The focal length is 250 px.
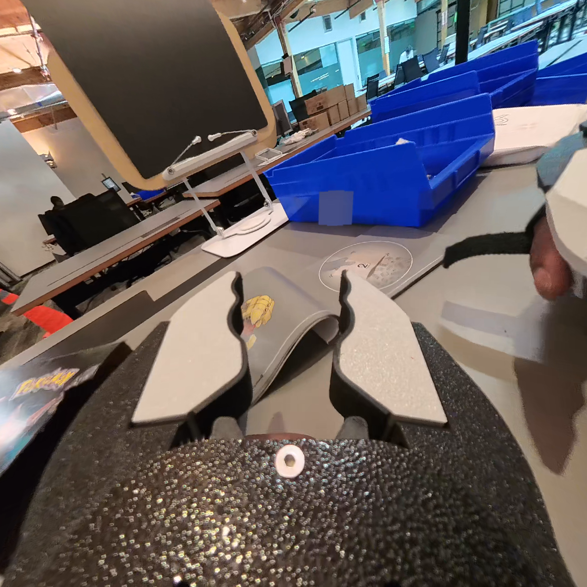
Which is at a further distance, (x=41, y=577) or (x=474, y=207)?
(x=474, y=207)

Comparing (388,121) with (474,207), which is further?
(388,121)

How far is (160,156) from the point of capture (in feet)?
1.49

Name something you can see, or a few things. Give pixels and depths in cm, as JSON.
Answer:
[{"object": "grey mat", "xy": [286, 304], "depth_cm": 23.0}, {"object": "white stand", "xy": [244, 235], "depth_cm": 52.2}, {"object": "colourful box lid", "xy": [31, 397], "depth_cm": 17.9}, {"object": "white packet", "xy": [533, 133], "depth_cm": 35.5}]

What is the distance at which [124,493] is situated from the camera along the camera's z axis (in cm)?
4.4

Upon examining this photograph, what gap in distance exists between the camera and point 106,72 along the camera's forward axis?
1.344 ft

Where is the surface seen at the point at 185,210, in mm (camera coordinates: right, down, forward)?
(-768, -592, 1750)

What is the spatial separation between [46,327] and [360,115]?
3707 mm

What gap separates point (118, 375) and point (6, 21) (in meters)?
6.06

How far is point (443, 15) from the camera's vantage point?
499.0 centimetres

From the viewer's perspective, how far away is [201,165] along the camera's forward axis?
490mm

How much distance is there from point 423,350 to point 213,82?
0.62 meters

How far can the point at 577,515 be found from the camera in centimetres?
10.6

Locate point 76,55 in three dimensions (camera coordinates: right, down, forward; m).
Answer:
(-0.346, -0.379, 0.393)

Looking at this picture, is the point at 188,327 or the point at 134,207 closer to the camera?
the point at 188,327

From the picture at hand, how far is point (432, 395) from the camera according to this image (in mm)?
66

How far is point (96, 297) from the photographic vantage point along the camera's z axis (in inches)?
119.76

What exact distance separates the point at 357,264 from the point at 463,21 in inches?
58.26
